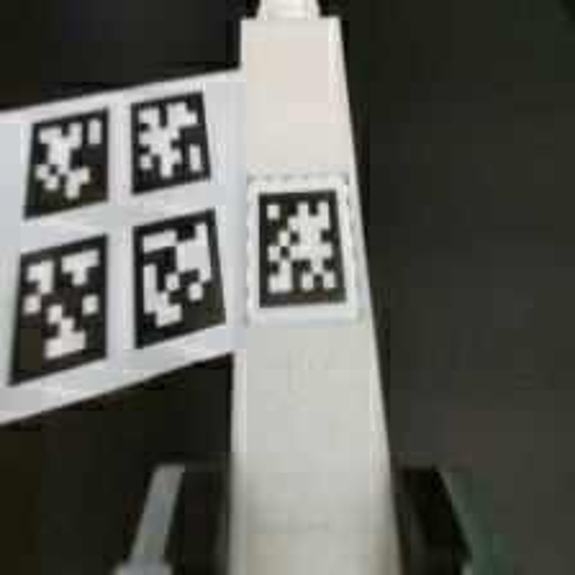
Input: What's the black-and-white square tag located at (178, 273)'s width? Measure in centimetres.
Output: about 4.5 cm
